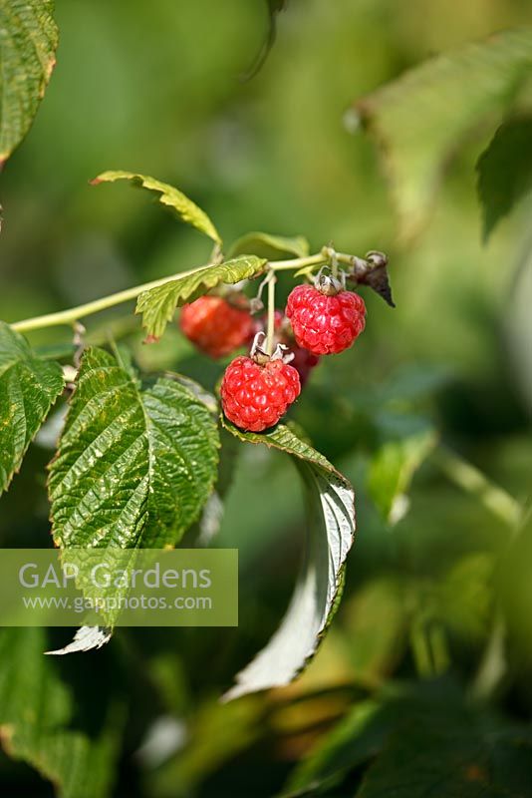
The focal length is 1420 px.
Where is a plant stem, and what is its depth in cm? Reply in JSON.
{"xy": [136, 291], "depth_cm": 32.8}
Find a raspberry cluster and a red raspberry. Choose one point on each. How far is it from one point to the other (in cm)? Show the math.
Raspberry cluster: at (293, 332), depth ≈ 31.6 cm
Red raspberry: at (258, 392), depth ≈ 30.0 cm
Offset across the image ≈ 1.5 cm
Depth offset = 31.6 - 30.0 = 1.6 cm
Total distance = √(offset across the image² + depth offset²) = √(1.5² + 1.6²) = 2.2 cm
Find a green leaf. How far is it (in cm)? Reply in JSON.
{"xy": [313, 571], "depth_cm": 33.2}
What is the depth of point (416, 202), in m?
0.388
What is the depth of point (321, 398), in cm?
43.3
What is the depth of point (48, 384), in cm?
30.7
